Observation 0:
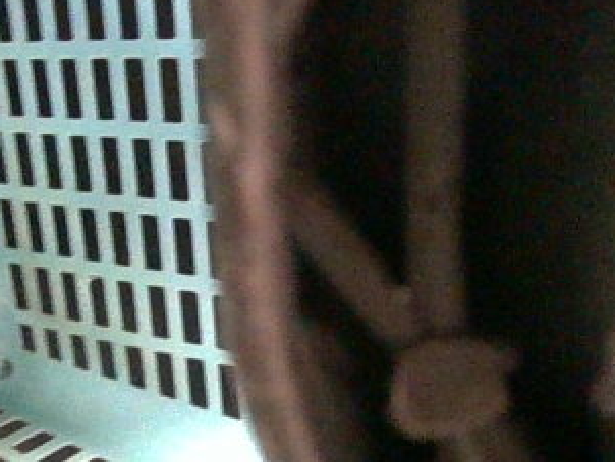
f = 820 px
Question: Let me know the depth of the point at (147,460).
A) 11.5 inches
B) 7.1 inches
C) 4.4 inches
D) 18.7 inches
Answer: A)

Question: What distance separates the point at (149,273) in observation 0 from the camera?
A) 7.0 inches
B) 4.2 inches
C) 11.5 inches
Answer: C)

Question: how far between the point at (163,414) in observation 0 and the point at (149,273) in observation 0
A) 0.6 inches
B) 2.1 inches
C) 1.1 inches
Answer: B)

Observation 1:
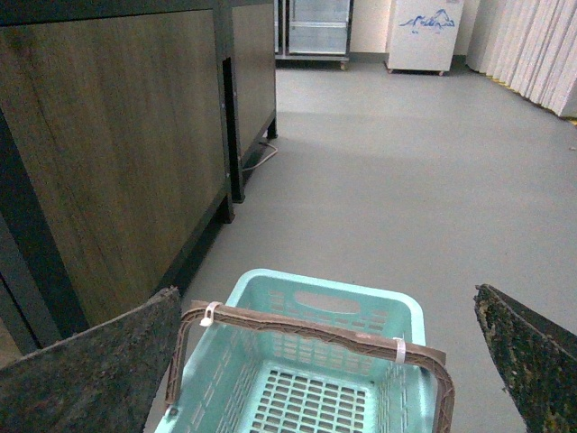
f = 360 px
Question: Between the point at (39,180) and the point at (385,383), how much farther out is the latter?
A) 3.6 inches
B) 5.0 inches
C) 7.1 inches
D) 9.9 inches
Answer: C)

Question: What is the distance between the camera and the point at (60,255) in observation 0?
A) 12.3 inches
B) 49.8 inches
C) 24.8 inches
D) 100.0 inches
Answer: A)

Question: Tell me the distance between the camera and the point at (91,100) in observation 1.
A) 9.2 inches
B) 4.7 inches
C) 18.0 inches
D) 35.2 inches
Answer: C)

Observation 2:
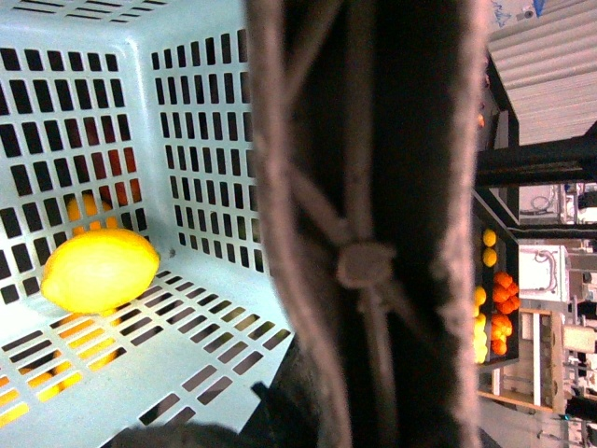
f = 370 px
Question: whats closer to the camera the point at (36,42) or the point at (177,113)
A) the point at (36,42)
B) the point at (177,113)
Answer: A)

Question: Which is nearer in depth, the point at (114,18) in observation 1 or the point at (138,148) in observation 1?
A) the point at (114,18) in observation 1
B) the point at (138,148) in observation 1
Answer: A)

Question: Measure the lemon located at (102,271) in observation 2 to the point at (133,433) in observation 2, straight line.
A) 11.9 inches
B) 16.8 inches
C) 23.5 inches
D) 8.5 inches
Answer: D)

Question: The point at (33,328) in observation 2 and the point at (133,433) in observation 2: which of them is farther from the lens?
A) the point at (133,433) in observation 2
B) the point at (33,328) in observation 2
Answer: B)

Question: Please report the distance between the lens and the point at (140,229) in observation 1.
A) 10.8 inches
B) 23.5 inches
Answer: B)

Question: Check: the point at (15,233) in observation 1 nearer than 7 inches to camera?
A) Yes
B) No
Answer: B)

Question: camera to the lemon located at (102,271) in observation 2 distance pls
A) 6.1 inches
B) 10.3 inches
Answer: B)

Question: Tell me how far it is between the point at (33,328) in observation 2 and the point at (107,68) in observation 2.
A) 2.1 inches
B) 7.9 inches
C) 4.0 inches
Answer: B)

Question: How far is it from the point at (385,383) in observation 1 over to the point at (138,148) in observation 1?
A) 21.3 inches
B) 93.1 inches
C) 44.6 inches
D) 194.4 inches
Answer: A)

